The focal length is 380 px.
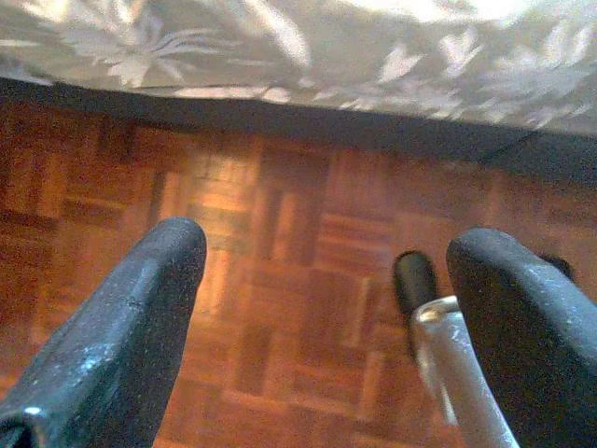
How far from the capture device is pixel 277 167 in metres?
0.703

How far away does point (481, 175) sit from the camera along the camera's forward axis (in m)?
0.653

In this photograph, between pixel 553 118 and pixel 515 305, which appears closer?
pixel 515 305

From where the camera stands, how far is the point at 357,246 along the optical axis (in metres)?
0.682

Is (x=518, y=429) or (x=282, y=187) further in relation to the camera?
(x=282, y=187)

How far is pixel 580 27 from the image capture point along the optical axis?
0.875ft

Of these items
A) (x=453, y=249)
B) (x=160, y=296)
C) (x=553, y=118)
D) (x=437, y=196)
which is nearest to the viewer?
(x=160, y=296)

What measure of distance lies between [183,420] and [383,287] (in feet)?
1.535

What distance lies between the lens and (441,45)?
0.300 meters

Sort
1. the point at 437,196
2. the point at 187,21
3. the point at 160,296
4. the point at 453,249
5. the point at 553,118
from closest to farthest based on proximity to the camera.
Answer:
1. the point at 160,296
2. the point at 453,249
3. the point at 187,21
4. the point at 553,118
5. the point at 437,196

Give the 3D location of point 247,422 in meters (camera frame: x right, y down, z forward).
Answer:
(-0.100, 0.377, 0.711)

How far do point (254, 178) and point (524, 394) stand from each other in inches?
26.07

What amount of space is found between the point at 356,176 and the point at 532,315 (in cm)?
62.6

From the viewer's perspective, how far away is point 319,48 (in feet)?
1.064

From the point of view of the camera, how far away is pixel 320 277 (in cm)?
69.1

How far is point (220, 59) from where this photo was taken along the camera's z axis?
365 mm

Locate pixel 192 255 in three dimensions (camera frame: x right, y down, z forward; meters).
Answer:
(-0.026, 0.008, 0.091)

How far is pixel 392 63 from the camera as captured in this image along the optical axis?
334mm

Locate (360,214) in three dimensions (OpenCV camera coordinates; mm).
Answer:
(109, -18, 682)

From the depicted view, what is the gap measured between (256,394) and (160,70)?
0.579 meters

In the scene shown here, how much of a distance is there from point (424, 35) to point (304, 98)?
0.169 m

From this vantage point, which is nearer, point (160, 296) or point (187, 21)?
point (160, 296)

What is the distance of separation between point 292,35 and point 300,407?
0.631 metres
